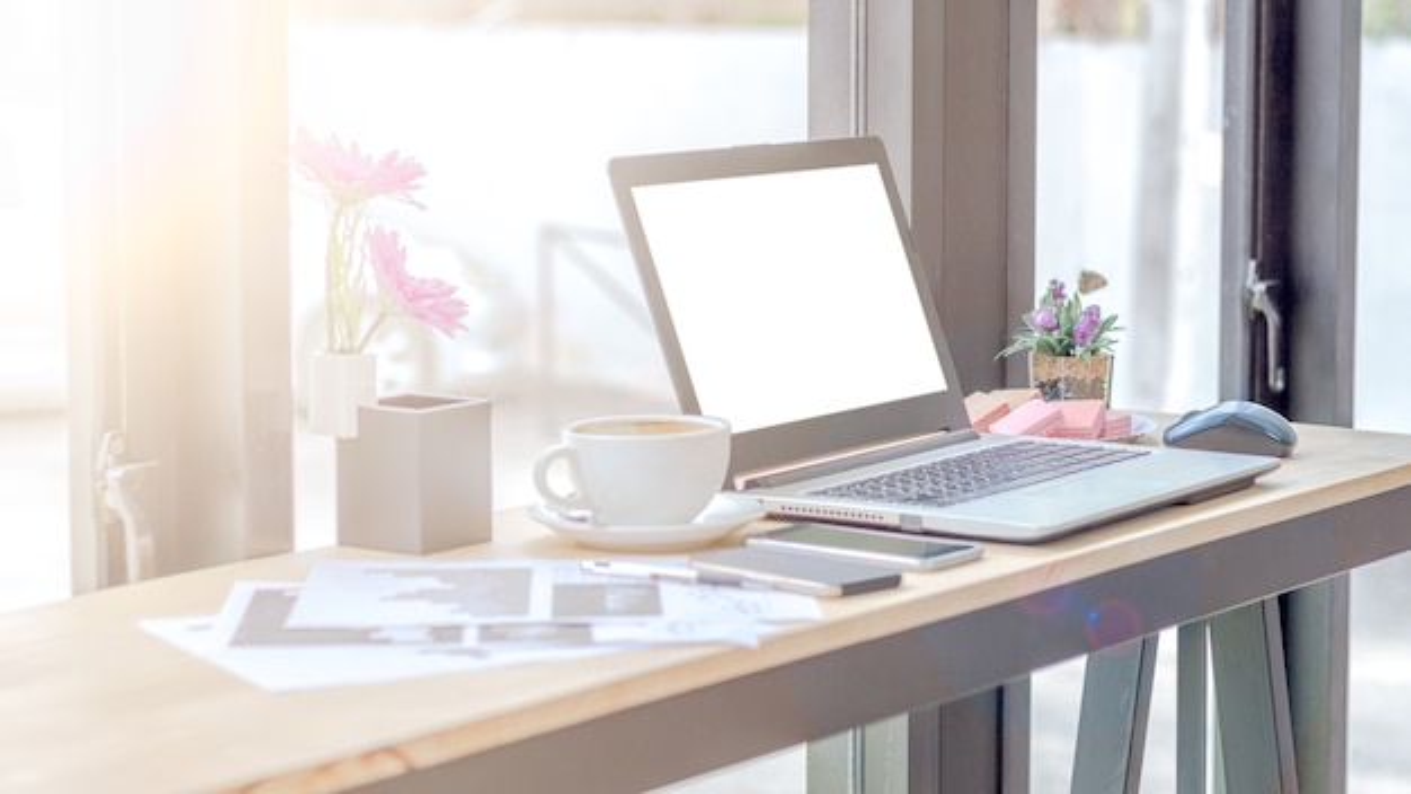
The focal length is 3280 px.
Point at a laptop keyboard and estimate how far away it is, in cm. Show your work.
Location: (979, 472)
Endpoints: (812, 495), (1143, 452)
Apparent size = √((1143 - 812)² + (495 - 452)²) = 334 px
Physical size ≈ 21.3 cm
Distance = focal length · physical size / apparent size = 3280 · 21.3 / 334 = 209.2 cm
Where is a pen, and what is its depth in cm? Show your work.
Location: (697, 576)
Endpoints: (584, 565), (826, 592)
Apparent size = √((826 - 584)² + (592 - 565)²) = 244 px
Physical size ≈ 13.6 cm
Distance = focal length · physical size / apparent size = 3280 · 13.6 / 244 = 182.8 cm
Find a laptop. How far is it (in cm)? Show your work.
Location: (844, 346)
Endpoints: (609, 174), (1092, 526)
Apparent size = √((1092 - 609)² + (526 - 174)²) = 598 px
Physical size ≈ 38.8 cm
Distance = focal length · physical size / apparent size = 3280 · 38.8 / 598 = 212.8 cm
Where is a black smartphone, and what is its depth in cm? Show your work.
Location: (868, 547)
Endpoints: (749, 535), (979, 556)
Apparent size = √((979 - 749)² + (556 - 535)²) = 231 px
Physical size ≈ 13.3 cm
Distance = focal length · physical size / apparent size = 3280 · 13.3 / 231 = 188.8 cm
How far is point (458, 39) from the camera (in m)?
2.205
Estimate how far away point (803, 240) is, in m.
2.173
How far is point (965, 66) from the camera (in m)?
2.508
